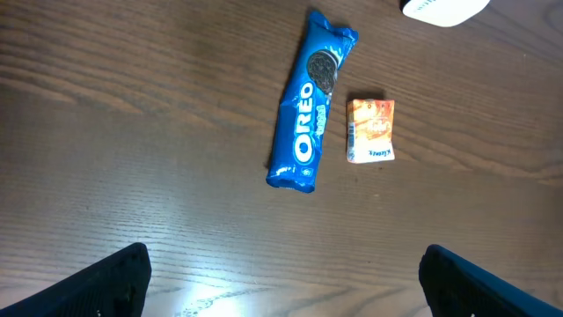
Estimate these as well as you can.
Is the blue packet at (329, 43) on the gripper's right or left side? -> right
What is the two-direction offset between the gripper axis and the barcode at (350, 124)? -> 7.9 cm right, 4.0 cm down
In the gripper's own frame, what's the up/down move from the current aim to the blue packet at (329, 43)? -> 4.9 cm up
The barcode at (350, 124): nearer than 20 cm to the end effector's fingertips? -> no
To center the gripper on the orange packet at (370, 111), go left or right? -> right
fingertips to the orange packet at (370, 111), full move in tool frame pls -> 10.1 cm right, 2.4 cm down, 25.1 cm forward
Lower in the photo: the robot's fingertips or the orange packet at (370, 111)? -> the robot's fingertips
